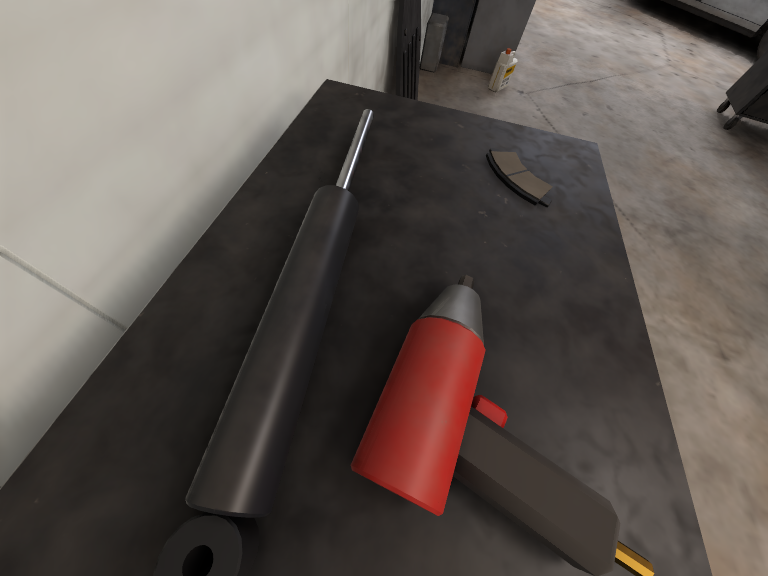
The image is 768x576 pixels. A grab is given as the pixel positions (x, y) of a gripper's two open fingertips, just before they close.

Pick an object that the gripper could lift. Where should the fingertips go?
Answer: [[382, 353], [483, 400]]

